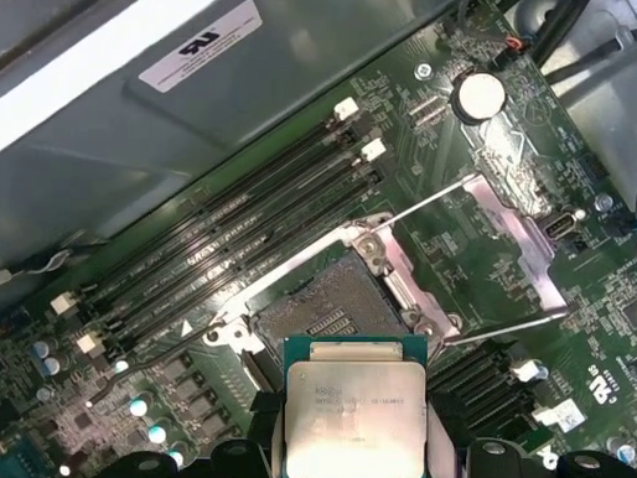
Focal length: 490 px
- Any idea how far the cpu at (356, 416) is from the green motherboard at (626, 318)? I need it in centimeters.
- approximately 15.2 cm
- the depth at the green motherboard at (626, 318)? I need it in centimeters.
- approximately 22.3 cm
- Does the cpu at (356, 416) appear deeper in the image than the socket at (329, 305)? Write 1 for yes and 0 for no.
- 0
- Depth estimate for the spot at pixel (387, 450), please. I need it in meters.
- approximately 0.148 m
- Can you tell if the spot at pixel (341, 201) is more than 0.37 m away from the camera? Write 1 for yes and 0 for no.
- 0
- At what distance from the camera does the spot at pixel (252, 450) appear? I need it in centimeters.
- approximately 11.1 cm
